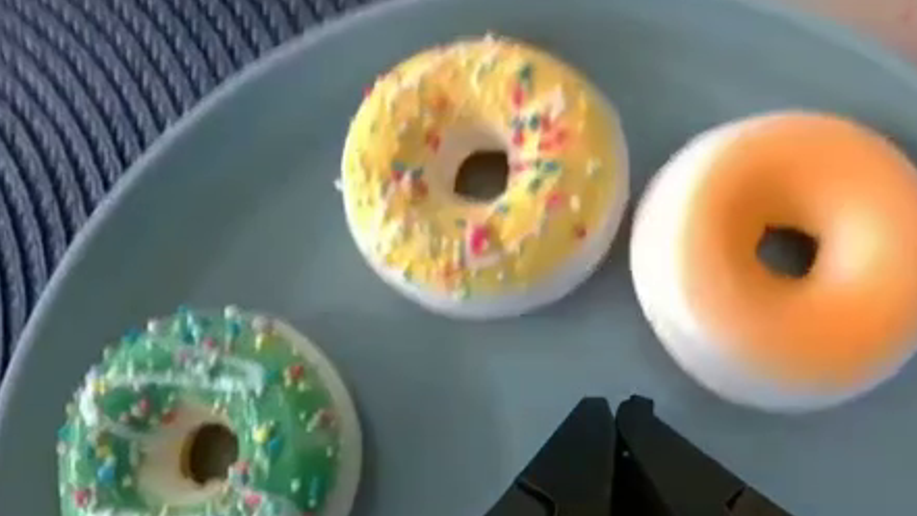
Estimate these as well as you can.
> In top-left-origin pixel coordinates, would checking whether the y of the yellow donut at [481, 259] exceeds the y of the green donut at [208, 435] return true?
No.
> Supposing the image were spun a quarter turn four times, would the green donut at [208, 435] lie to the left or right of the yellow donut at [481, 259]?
Left.
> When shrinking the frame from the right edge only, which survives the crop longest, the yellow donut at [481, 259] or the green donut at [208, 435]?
The green donut.
